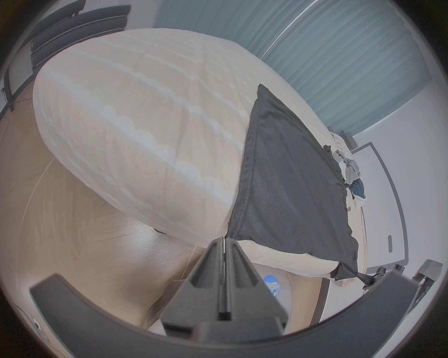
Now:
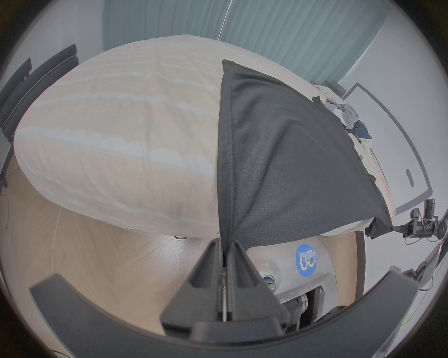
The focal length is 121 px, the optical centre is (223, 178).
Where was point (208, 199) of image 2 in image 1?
[211, 217]
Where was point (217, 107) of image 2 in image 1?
[242, 137]
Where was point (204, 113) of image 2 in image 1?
[230, 139]
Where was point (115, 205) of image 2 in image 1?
[122, 191]
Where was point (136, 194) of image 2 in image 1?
[150, 192]
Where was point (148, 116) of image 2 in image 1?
[182, 123]
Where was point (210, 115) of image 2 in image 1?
[235, 143]
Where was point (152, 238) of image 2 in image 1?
[132, 221]
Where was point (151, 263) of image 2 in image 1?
[123, 244]
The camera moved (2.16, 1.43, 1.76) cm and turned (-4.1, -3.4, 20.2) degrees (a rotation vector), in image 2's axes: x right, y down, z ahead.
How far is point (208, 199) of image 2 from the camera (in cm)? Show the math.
Same point in image 1: (211, 217)
Lens distortion: small
Without the rotation = (211, 217) rotated by (4.1, 3.4, -20.2) degrees = (231, 208)
Shift in x = 231 - 208 = 23 px
Pixels from centre = 231 - 223 = 8 px
Depth = (focal length × move right - pixels from centre × move ahead) / shift = (121 × 2.16 - 8 × 1.76) / 23 = (261.36 - 14.08) / 23 = 247.28 / 23 = 10.8 cm
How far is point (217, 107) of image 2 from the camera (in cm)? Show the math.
Same point in image 1: (242, 137)
Lens distortion: too large to triangulate
Depth ≈ 15.1 cm
